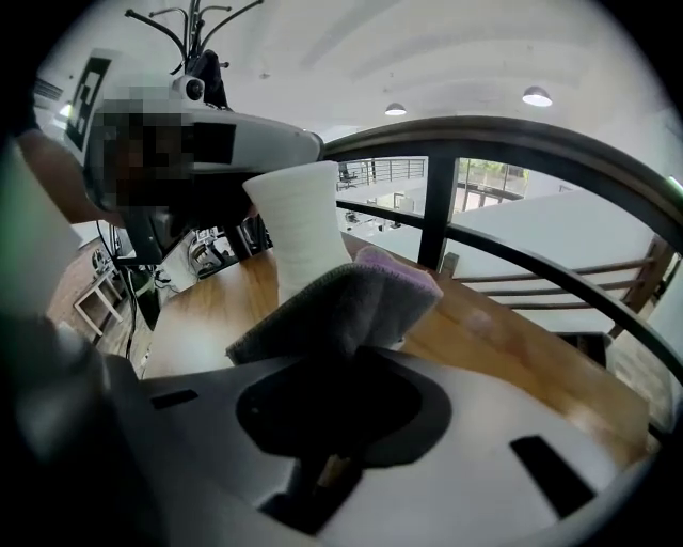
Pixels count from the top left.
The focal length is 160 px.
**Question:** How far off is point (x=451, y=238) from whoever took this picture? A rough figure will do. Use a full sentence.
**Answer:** Point (x=451, y=238) has a depth from the camera of 13 inches.

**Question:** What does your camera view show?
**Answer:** A gripper holds a grey and purple cloth-like item by a white flared object on a wooden table, with another gripper-like device at left and a dark railing overlooking a bright indoor space.

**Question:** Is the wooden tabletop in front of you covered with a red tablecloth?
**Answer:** No, it's bare wood.

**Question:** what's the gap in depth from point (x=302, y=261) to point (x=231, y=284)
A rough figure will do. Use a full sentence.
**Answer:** The range offset of point (x=231, y=284) beyond point (x=302, y=261) is 10 inches.

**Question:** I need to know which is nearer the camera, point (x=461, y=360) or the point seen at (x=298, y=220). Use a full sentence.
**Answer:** Between point (x=461, y=360) and the point seen at (x=298, y=220), the one closer to the camera is the point seen at (x=298, y=220).

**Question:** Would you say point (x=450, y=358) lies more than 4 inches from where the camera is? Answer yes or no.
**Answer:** yes

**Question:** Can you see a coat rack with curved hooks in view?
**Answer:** Yes, at the upper left.

